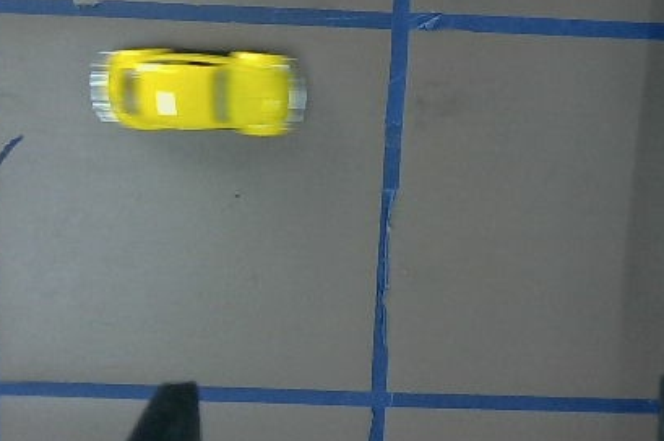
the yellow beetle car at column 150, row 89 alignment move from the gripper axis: Left by 14 centimetres, up by 5 centimetres.
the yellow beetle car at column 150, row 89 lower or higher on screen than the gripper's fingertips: Higher.
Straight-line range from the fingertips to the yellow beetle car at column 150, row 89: 31 centimetres.
